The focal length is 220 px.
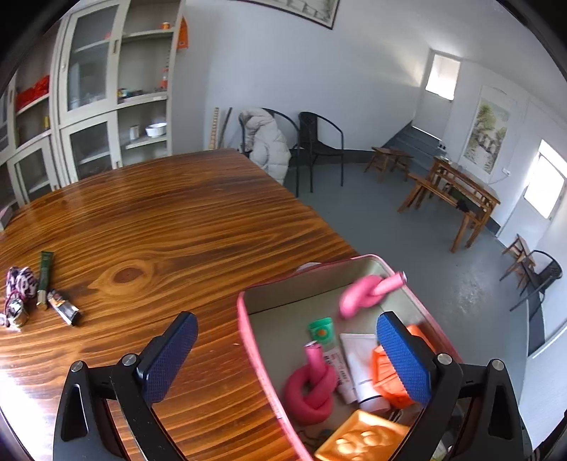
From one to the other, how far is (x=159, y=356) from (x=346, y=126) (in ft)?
10.07

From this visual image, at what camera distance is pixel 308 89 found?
6.140 feet

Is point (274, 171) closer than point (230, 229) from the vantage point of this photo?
No

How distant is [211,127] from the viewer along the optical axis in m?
1.63

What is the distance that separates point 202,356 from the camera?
0.19 m

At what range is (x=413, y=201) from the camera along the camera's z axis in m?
2.26

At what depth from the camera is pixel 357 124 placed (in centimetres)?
259.8

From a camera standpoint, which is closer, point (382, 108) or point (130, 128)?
point (130, 128)

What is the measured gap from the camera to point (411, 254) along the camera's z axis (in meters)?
1.67

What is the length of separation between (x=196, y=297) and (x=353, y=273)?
7.62 inches

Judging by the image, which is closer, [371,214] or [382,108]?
[371,214]

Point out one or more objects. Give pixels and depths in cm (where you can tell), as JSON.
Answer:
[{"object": "pink foam knot", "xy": [369, 294], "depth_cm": 24.2}, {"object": "silver packet", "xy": [64, 312]}, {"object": "pink-rimmed tin", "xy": [245, 319], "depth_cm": 16.8}, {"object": "green tube", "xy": [44, 277]}]

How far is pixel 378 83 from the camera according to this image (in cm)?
224.1

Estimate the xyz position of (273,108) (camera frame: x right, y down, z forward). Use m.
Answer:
(-0.131, -1.387, 1.835)

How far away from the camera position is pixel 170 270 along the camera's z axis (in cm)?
25.6

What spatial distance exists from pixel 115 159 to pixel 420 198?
304.8cm

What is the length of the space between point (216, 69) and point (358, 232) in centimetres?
183.7

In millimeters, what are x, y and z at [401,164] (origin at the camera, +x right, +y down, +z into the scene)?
(1908, -1408, 3103)
